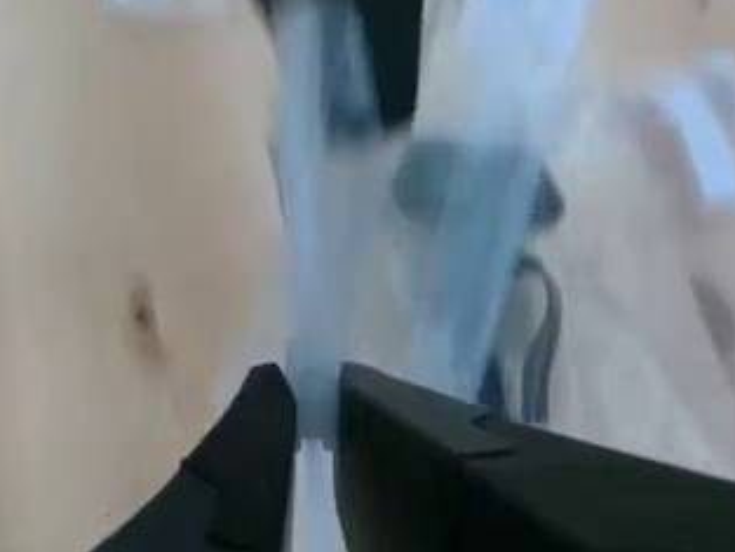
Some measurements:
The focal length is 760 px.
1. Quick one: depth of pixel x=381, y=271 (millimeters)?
252 mm
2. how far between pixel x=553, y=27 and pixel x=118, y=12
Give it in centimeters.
15.9 cm
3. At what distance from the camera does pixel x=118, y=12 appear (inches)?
10.1 in
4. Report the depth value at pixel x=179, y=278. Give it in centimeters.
23.5 cm
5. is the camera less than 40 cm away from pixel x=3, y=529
Yes
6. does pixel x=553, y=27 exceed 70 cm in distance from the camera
No
